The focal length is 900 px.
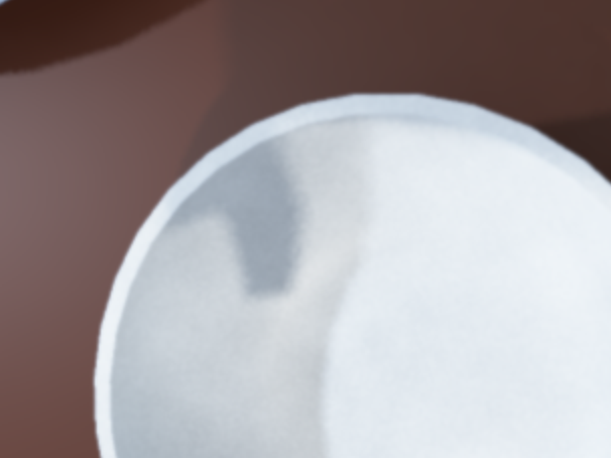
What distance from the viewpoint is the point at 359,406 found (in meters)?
0.176

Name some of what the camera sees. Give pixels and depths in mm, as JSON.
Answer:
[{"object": "bowl", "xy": [406, 416], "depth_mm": 172}]

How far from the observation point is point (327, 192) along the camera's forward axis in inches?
6.64

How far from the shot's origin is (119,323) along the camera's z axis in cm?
16.7

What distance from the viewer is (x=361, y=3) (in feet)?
0.583

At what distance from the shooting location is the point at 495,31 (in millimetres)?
167

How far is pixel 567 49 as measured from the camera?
0.530 feet

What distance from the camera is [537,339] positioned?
6.35 inches

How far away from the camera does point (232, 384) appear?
0.598 ft
